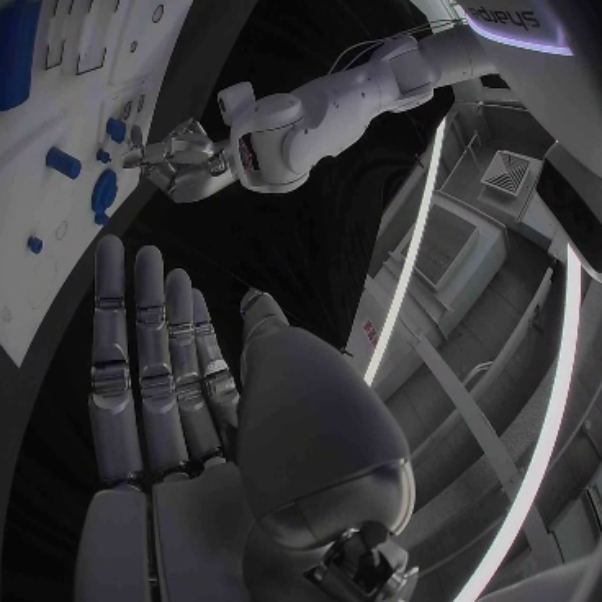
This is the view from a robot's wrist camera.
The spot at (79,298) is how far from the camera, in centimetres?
about 27.4 cm
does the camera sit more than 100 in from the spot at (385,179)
nope
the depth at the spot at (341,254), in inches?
about 49.5 in
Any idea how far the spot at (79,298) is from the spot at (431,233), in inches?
about 120.5 in
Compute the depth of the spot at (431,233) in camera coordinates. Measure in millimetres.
about 2481 mm
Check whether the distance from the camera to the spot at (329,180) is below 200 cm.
yep
